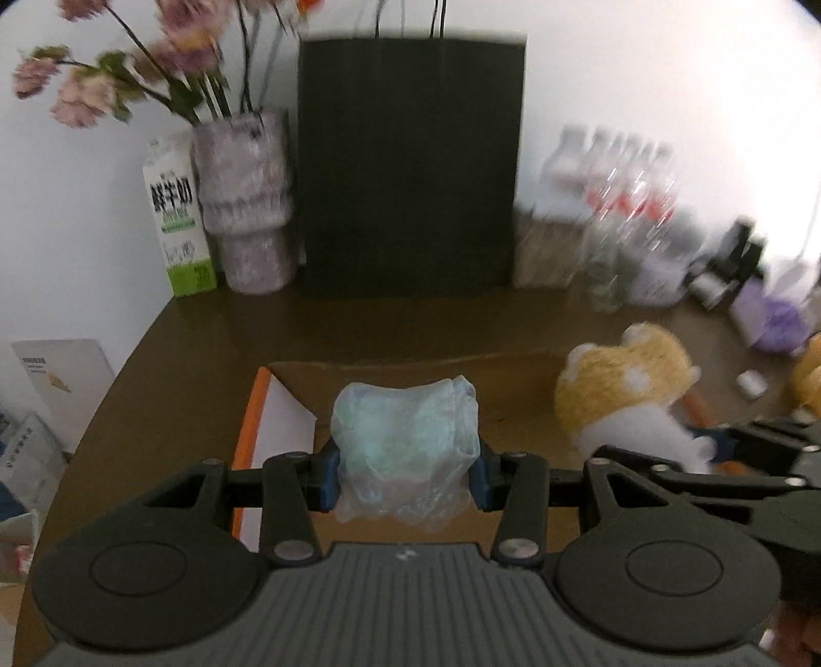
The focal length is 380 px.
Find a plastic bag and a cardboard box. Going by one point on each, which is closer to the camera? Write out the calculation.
Plastic bag: pixel (409, 445), depth: about 11.9 cm
Cardboard box: pixel (514, 385), depth: about 31.3 cm
Comparison: 11.9 < 31.3
Answer: plastic bag
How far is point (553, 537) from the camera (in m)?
0.236
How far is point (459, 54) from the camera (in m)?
0.328
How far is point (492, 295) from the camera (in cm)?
50.2
